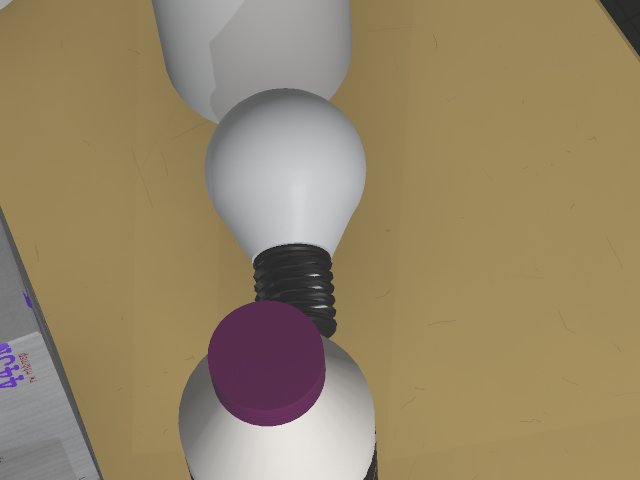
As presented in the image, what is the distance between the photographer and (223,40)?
0.762 meters

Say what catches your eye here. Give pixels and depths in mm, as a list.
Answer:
- bulb (288, 192): 760 mm

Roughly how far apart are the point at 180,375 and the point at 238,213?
60 mm

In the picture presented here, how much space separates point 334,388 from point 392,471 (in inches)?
5.42

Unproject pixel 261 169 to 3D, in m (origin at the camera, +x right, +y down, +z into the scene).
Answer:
(-0.019, -0.022, 0.760)

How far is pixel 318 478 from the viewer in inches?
25.43

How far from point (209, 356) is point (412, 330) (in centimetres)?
18.3

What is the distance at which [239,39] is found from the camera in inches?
29.91

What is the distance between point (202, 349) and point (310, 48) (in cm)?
10.5

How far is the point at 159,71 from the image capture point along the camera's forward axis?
831mm

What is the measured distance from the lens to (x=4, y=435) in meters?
0.634

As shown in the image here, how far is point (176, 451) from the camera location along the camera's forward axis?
77.7cm

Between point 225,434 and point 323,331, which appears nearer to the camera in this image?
point 225,434

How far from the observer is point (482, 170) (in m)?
0.812

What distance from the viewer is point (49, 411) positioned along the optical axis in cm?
63.0

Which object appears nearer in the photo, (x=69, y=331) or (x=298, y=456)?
(x=298, y=456)

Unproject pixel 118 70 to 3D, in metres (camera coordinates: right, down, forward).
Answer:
(-0.070, -0.059, 0.832)

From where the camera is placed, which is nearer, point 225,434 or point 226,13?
point 225,434
